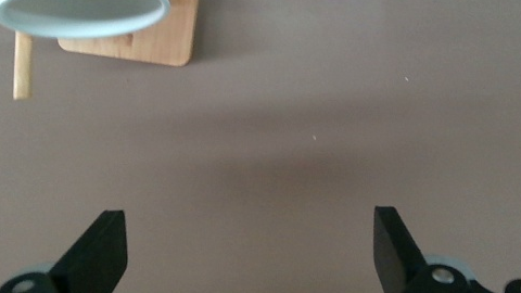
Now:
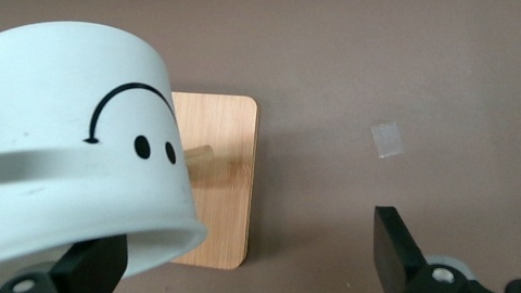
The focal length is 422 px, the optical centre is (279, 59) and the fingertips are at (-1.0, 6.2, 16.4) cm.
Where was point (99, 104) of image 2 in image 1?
out of view
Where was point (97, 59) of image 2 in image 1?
out of view
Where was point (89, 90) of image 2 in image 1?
out of view
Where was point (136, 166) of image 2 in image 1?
out of view
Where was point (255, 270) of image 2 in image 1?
[197, 70]
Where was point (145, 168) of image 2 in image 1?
out of view
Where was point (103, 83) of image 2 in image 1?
out of view
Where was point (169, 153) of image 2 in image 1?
out of view
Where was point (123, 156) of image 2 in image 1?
out of view
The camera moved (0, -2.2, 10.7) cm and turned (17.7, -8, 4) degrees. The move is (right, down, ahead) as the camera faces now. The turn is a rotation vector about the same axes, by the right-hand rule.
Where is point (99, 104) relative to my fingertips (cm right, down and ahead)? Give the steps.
Same point in image 1: out of view, so can't triangulate
Depth ≈ 14.8 cm
Right of the camera = (x - centre x) * depth / focal length = (99 - 279) * 14.8 / 422 = -6.3 cm
Down from the camera = (y - centre y) * depth / focal length = (104 - 59) * 14.8 / 422 = 1.6 cm
From the fingertips = (right, down, depth) - fingertips = (-6.3, 1.6, 14.8) - (-1.0, 6.2, 16.4) = (-5.3, -4.6, -1.6) cm
Between the fingers? no
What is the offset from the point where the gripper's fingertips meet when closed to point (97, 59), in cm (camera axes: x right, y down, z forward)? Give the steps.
Same point in image 1: out of view, so can't triangulate
Depth ≈ 15.7 cm
Right of the camera = (x - centre x) * depth / focal length = (97 - 279) * 15.7 / 422 = -6.8 cm
Down from the camera = (y - centre y) * depth / focal length = (59 - 59) * 15.7 / 422 = 0.0 cm
From the fingertips = (right, down, depth) - fingertips = (-6.8, 0.0, 15.7) - (-1.0, 6.2, 16.4) = (-5.8, -6.2, -0.7) cm
Between the fingers? no
